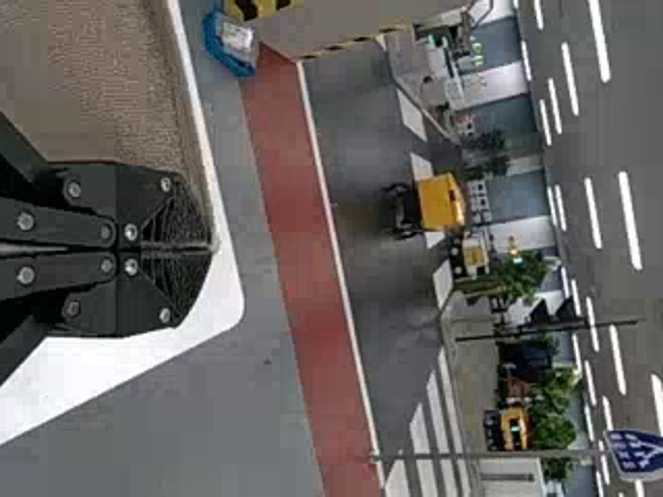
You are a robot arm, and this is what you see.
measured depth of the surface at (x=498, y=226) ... 48.3 ft
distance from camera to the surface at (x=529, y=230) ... 47.4 ft
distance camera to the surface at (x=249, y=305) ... 6.9 ft
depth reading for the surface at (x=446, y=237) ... 28.2 ft
